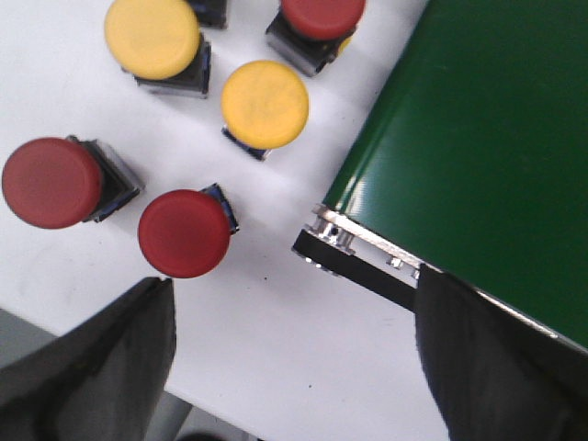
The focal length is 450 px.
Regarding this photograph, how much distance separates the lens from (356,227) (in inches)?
7.92

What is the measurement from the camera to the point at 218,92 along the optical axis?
263mm

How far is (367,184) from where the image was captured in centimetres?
20.3

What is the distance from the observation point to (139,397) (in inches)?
3.61

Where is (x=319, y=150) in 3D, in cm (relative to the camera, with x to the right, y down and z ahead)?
(1.5, -3.0, 26.9)

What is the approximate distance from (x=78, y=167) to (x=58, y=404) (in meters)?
0.14

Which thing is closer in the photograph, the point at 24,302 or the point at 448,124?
the point at 448,124

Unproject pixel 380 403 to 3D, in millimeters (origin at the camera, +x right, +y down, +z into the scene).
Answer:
(53, 126, 281)

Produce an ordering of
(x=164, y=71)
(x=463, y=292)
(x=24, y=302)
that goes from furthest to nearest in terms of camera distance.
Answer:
(x=24, y=302), (x=164, y=71), (x=463, y=292)

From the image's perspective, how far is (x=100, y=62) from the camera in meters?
0.26

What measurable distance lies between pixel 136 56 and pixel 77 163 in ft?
0.17

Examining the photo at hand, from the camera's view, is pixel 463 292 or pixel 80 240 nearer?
pixel 463 292

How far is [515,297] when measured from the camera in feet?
0.70

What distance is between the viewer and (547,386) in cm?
6.7

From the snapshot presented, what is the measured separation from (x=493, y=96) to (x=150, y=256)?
6.63 inches

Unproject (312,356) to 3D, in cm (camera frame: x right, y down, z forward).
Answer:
(1.1, 9.5, 27.5)

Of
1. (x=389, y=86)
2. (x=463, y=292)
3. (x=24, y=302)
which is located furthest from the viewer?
(x=24, y=302)

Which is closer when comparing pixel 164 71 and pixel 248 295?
pixel 164 71

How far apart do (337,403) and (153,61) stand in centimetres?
22.1

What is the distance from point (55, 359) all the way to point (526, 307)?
206 millimetres

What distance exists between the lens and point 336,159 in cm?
27.0

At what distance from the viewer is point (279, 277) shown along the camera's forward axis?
0.27 meters
